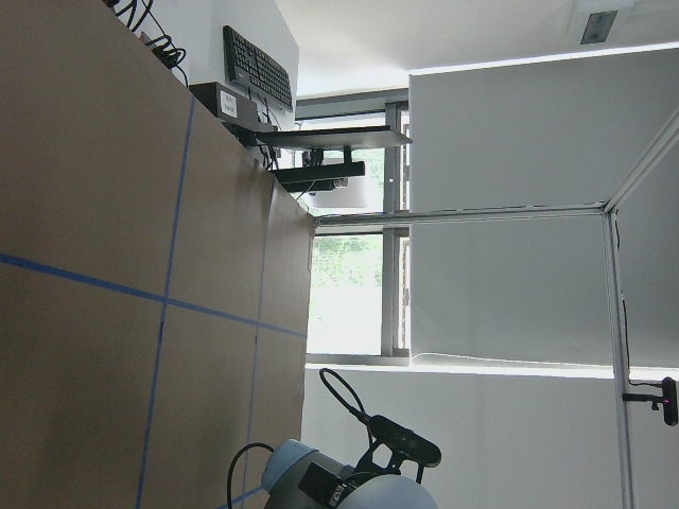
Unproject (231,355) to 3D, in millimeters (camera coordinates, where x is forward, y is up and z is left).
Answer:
(1086, -219, 237)

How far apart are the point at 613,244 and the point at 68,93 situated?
139.8 centimetres

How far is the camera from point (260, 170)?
1.242m

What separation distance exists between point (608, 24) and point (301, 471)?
9.028ft

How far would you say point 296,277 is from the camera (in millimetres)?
1498

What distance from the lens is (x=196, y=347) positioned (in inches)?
37.18

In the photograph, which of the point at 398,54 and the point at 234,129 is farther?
the point at 398,54

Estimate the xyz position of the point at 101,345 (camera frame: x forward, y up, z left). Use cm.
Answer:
(69.6, -12.6, 33.7)

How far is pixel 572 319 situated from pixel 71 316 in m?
2.381

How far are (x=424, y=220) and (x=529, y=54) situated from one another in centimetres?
178.7

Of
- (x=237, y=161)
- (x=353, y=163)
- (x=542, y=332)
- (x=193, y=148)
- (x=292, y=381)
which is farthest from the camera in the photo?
(x=542, y=332)

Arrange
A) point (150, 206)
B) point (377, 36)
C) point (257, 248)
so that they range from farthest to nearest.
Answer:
point (377, 36), point (257, 248), point (150, 206)

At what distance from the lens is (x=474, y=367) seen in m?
2.543

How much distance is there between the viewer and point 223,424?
3.433 ft

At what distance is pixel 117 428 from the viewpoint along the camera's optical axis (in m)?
0.726

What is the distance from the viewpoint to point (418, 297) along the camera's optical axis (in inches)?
106.27

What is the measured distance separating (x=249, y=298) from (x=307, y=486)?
74.3 centimetres

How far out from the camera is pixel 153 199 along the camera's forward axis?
0.817 m

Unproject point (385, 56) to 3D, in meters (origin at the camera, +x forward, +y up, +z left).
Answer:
(2.862, 1.162, -0.268)

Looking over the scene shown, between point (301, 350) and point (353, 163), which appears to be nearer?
point (353, 163)

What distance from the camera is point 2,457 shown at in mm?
545

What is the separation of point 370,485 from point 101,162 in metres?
0.574

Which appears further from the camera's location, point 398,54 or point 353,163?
point 398,54
